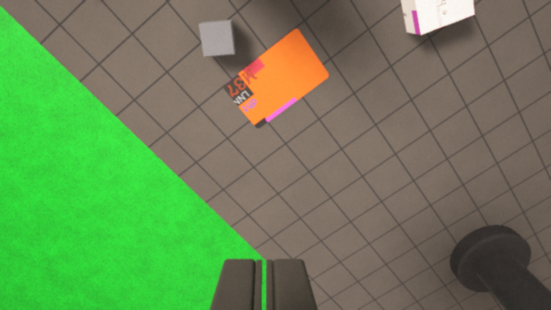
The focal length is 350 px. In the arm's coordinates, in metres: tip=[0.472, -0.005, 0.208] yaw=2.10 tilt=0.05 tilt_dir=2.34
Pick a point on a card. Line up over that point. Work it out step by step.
Card: pixel (276, 79)
Where the gripper would land: (251, 71)
Offset right in the image: about 0.023 m
Offset up in the image: about -0.008 m
Image right, in the arm's axes = (cos(yaw), sin(yaw)) = (cos(2.10), sin(2.10)) = (-0.505, 0.863)
Image up, in the arm's axes = (-sin(yaw), cos(yaw)) = (-0.863, -0.505)
Move = offset right * image right + offset up * image up = 0.023 * (-0.505, 0.863) + (-0.008) * (-0.863, -0.505) = (-0.005, 0.024) m
New position = tip + move = (0.472, -0.005) + (-0.005, 0.024) = (0.467, 0.019) m
Length of the move = sqrt((-0.005)^2 + 0.024^2) = 0.025 m
Already lined up (within 0.02 m)? 0.025 >= 0.02, so no
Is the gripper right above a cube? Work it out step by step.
Cube: pixel (217, 38)
Where the gripper would land: (251, 71)
Offset right in the image: about -0.027 m
Offset up in the image: about 0.031 m
Image right, in the arm's axes = (cos(yaw), sin(yaw)) = (cos(2.10), sin(2.10)) = (-0.505, 0.863)
Image up, in the arm's axes = (-sin(yaw), cos(yaw)) = (-0.863, -0.505)
Move = offset right * image right + offset up * image up = -0.027 * (-0.505, 0.863) + 0.031 * (-0.863, -0.505) = (-0.013, -0.039) m
New position = tip + move = (0.472, -0.005) + (-0.013, -0.039) = (0.459, -0.044) m
Length of the move = sqrt((-0.013)^2 + (-0.039)^2) = 0.041 m
Lined up (within 0.02 m)? 0.041 >= 0.02, so no
